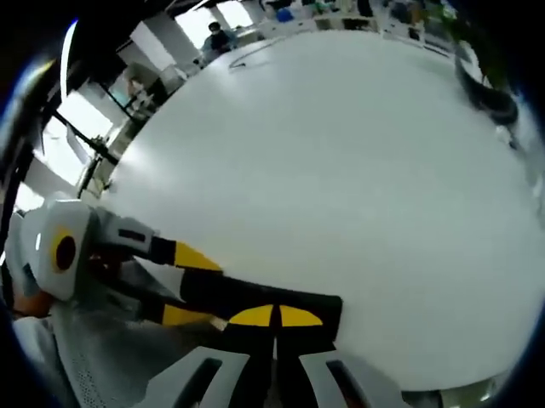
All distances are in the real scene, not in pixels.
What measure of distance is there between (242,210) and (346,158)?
0.122 m

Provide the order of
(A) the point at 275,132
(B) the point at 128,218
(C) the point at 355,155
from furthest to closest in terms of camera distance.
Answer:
(A) the point at 275,132, (C) the point at 355,155, (B) the point at 128,218

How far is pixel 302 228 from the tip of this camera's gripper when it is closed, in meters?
0.058

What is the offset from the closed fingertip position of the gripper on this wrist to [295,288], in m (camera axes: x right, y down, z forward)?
(0.007, 0.000, 0.011)

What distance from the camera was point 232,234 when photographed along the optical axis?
7.07 inches

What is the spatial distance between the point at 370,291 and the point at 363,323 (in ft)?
0.086

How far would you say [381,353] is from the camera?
9.2 cm

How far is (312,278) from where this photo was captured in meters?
0.137

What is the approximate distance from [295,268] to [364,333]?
0.264 ft

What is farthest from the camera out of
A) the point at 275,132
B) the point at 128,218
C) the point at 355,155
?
the point at 275,132

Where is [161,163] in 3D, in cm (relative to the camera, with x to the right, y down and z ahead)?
(-23.5, -11.9, 31.2)

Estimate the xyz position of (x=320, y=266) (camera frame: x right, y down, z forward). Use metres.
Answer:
(0.038, 0.037, 0.139)

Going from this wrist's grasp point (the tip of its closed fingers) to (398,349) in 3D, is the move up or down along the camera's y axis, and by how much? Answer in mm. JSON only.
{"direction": "down", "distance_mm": 47}

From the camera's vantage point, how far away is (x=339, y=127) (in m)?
0.188

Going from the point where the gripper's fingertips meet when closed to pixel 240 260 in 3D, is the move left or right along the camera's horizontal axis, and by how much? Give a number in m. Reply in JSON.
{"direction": "left", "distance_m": 0.042}

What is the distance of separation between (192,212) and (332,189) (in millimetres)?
167

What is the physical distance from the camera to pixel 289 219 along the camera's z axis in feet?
0.538

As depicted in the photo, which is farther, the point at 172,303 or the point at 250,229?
the point at 250,229

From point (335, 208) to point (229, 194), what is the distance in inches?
4.67

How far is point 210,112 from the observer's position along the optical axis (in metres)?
0.325

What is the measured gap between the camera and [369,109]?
0.185 metres

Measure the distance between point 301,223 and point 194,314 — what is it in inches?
4.90

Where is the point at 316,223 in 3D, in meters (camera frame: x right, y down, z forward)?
(0.037, 0.002, 0.154)

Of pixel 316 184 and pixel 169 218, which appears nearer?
pixel 316 184

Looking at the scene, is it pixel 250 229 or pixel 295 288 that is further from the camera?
pixel 250 229

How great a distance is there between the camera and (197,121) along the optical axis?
32.8cm

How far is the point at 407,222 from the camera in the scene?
0.124 m
